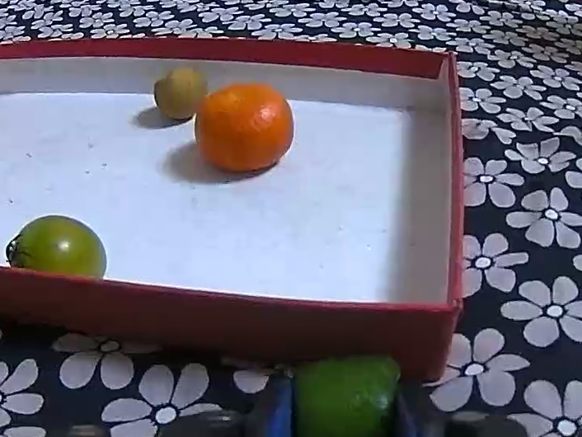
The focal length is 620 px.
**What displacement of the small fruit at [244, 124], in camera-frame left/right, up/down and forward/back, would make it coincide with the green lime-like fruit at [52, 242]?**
left: 2.2in, down: 2.0in and back: 2.7in

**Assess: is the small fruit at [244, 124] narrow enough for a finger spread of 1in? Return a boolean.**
false

